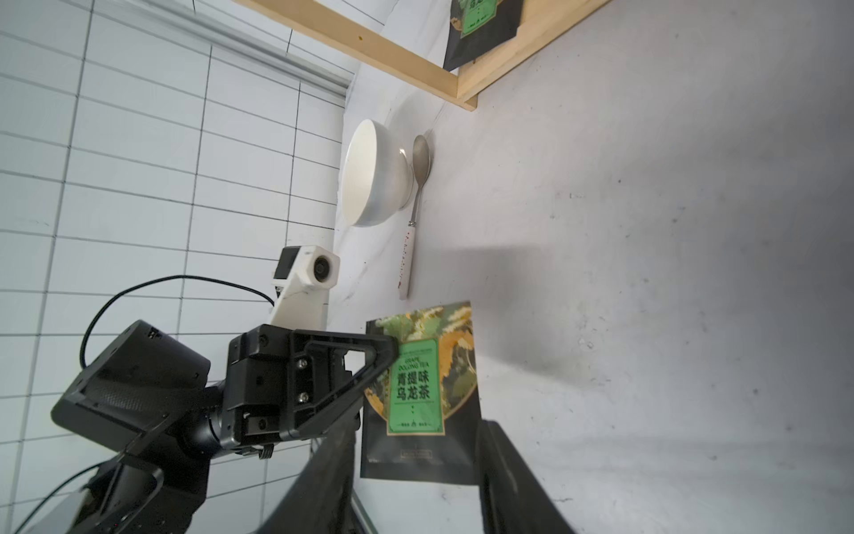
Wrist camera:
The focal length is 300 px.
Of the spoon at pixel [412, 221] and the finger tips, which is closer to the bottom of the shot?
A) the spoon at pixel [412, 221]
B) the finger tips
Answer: B)
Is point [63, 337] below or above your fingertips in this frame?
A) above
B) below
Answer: A)
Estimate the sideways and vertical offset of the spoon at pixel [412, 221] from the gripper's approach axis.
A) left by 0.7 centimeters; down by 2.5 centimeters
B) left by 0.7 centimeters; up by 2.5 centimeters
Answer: A)
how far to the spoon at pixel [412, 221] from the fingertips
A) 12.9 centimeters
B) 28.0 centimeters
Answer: B)
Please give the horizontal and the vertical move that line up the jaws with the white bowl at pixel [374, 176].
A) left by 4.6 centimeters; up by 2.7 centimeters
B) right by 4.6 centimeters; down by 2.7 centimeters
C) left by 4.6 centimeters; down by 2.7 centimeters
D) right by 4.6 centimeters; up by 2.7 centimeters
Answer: A)
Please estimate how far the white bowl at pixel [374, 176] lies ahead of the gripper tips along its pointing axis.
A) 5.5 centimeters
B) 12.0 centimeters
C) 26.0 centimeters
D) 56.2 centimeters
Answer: C)
